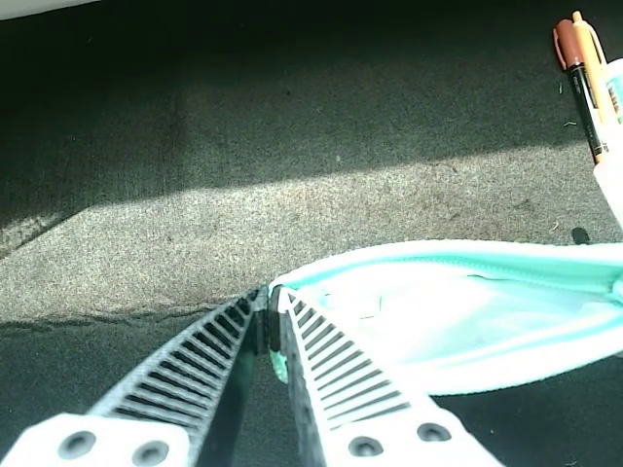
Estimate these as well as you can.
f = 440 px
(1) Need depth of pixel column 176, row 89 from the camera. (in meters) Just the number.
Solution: 0.296
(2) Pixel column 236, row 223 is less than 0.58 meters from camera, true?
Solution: yes
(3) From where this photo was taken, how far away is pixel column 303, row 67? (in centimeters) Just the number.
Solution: 28.8
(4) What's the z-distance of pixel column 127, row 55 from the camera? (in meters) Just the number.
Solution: 0.301
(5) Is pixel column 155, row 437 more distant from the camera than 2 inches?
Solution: yes
